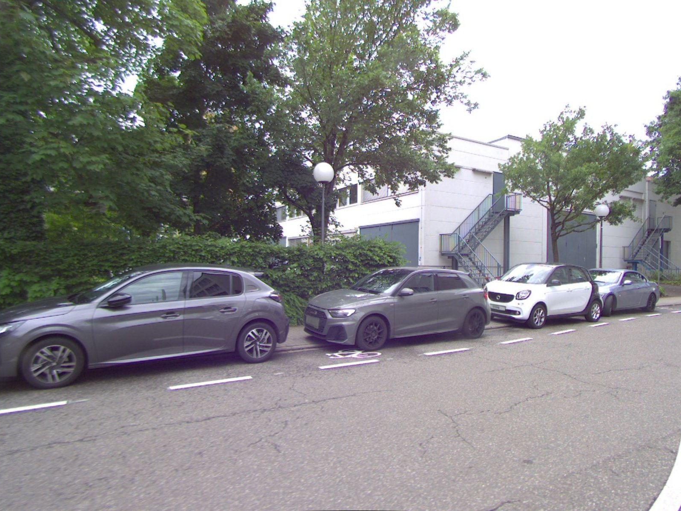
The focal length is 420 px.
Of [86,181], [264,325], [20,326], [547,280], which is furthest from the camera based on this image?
[547,280]

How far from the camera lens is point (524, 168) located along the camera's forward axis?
1775cm

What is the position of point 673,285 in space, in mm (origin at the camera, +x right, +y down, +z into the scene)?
(18784, 1633, 22811)

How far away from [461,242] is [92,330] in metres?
19.7

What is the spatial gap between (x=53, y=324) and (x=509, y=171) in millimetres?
17758

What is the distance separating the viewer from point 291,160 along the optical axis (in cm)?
1314

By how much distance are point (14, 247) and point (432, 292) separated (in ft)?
24.7

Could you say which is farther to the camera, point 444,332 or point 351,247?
point 351,247

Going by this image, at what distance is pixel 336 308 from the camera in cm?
730

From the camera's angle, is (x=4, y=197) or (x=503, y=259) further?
(x=503, y=259)

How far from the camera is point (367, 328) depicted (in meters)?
7.14

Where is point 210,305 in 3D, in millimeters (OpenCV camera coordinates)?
(-1862, 684, 6075)

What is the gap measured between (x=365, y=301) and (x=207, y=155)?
574cm

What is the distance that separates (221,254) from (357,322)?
3.58m

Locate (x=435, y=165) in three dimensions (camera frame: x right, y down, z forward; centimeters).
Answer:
(281, -256, 1232)

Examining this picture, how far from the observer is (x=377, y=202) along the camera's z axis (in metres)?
24.9

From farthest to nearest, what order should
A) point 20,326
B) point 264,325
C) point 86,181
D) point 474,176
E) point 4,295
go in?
point 474,176
point 86,181
point 4,295
point 264,325
point 20,326

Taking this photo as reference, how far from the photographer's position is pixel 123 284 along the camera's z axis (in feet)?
18.7

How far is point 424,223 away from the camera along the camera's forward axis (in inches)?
840

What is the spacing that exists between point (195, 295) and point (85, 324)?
1345 millimetres

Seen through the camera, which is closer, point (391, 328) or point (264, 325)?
point (264, 325)

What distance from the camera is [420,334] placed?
8747 mm

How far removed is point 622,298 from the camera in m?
12.9
